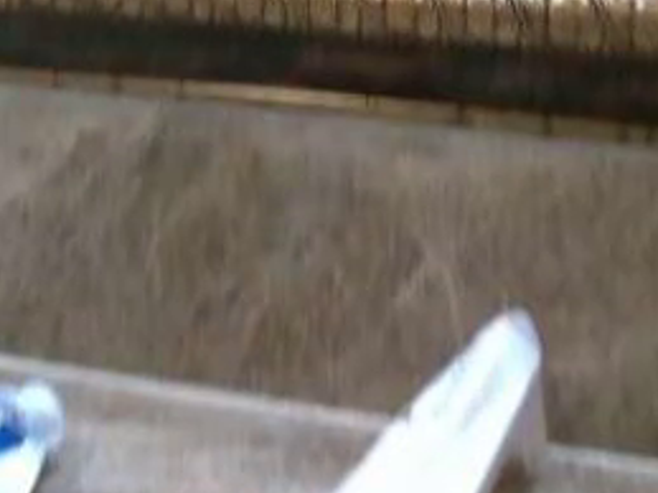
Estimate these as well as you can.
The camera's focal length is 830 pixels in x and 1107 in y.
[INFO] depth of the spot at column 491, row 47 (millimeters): 402
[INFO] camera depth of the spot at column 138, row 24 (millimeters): 454
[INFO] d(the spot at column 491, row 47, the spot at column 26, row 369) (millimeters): 300
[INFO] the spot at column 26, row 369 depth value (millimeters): 495
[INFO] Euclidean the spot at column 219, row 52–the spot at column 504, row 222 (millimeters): 162
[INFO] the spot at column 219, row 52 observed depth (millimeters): 446
